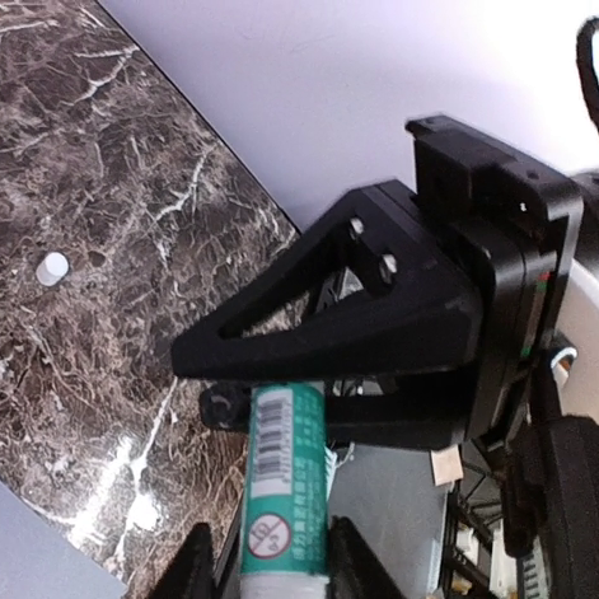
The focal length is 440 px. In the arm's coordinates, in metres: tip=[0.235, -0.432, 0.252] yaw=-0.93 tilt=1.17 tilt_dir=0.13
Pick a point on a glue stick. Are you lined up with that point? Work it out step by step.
Glue stick: at (282, 566)
Where the gripper would land if lowered straight down: (273, 538)
Offset right in the picture ~ -0.008 m, ignoring height (the point only appears right of the landing spot because of the viewpoint)
Offset up in the picture ~ -0.006 m
Picture right, in the arm's axes = (cos(yaw), sin(yaw)) = (cos(-0.93), sin(-0.93)) = (0.598, -0.802)
Picture up, in the arm's axes = (-sin(yaw), cos(yaw)) = (0.802, 0.598)
Move = offset right * picture right + offset up * picture up = -0.008 * (0.598, -0.802) + (-0.006) * (0.802, 0.598) = (-0.010, 0.003) m
Goal = tip + move = (0.235, -0.432) + (-0.010, 0.003) = (0.225, -0.429) m
Distance to move = sqrt((-0.010)**2 + 0.003**2) = 0.010 m
Lined up (within 0.02 m)? 0.010 < 0.02, so yes
